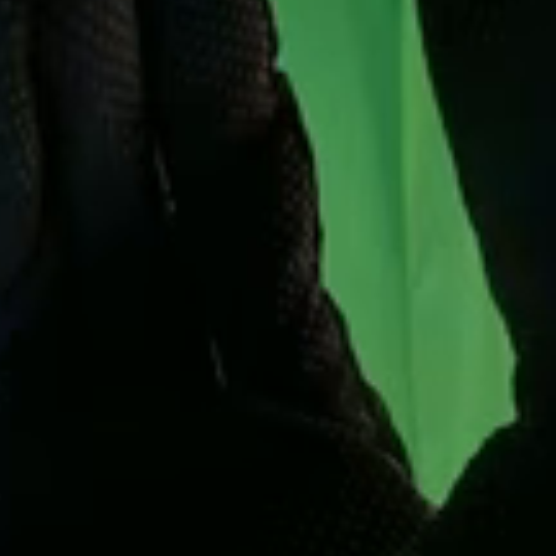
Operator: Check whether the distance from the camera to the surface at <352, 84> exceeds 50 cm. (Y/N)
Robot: Y.
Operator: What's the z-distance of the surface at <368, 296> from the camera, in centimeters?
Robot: Estimated at 116.2 cm.
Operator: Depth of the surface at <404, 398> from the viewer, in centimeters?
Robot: I'd estimate 125.5 cm.
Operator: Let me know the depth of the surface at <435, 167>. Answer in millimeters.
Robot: 1145 mm or so.
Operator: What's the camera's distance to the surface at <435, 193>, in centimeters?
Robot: Roughly 116.0 cm.
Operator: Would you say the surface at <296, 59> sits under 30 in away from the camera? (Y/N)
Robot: N.
